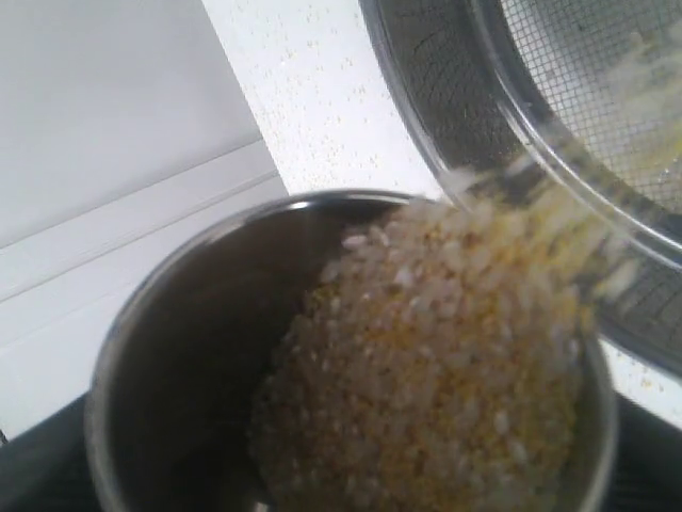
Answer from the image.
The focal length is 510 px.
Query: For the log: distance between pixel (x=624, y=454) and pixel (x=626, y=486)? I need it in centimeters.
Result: 0.4 cm
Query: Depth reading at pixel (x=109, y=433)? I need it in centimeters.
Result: 7.5 cm
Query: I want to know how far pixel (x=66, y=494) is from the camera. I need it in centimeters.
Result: 6.8 cm
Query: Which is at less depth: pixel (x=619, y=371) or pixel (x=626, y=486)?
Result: pixel (x=626, y=486)
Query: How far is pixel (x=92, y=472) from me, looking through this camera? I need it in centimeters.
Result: 7.2 cm
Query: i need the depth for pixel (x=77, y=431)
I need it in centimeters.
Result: 7.3 cm
